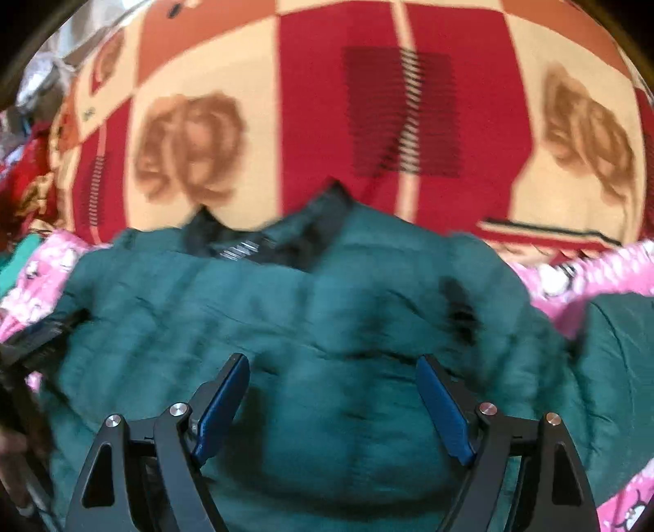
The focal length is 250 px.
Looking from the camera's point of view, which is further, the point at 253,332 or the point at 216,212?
the point at 216,212

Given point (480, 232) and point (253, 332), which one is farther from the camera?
point (480, 232)

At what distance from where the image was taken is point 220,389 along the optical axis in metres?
0.08

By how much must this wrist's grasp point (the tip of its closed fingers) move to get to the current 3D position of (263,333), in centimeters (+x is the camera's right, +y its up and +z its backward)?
(-3.9, 1.2, -0.9)

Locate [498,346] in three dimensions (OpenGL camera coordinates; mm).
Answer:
(104, -35, -128)

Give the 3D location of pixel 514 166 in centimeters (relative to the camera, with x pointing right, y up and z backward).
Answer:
(17.8, 11.8, -17.2)

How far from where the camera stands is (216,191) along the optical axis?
23.9cm

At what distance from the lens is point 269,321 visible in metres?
0.14

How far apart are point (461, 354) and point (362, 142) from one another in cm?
18.8

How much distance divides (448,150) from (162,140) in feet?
1.08

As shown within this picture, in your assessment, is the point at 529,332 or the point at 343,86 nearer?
the point at 529,332

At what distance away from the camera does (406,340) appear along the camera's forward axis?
13.4 cm

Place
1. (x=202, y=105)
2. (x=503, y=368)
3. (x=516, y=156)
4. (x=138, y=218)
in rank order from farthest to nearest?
(x=138, y=218) > (x=202, y=105) > (x=516, y=156) > (x=503, y=368)

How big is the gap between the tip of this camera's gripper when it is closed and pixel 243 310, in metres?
0.06

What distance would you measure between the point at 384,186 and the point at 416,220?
0.04 m

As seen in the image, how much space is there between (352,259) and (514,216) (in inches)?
6.63

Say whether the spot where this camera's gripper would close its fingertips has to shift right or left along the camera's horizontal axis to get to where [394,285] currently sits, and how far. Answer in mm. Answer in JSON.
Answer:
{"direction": "right", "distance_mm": 42}

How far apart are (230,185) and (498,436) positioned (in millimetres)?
283

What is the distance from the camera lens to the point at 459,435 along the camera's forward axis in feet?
0.21

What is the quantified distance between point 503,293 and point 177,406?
0.643 feet

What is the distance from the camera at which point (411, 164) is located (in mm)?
196

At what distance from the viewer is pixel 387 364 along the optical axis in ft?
0.42

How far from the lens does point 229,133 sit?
214 mm

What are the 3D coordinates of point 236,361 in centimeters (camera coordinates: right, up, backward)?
(-4.0, -3.1, -10.1)

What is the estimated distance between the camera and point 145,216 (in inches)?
10.57

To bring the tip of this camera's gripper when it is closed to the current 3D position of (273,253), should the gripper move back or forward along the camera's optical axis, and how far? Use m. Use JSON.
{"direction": "forward", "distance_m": 0.059}

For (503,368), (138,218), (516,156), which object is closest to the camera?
(503,368)
